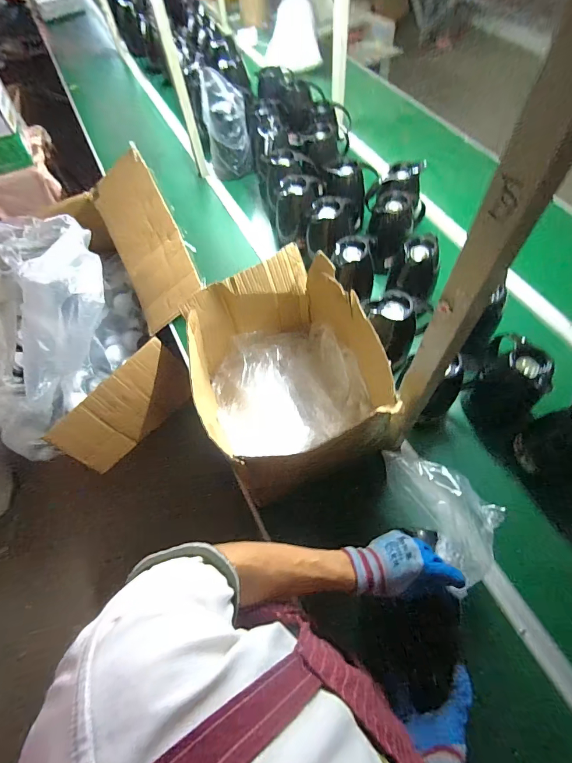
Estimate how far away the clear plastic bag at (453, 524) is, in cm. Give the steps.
Edges: (384, 452), (487, 573)
True span ≈ 27.2 cm
Span in pixels = √((487 - 384)² + (573 - 452)²) = 159 px
Focal length ≈ 360 px
Distance = focal length · true span / span in pixels = 360 · 27.2 / 159 = 61.6 cm
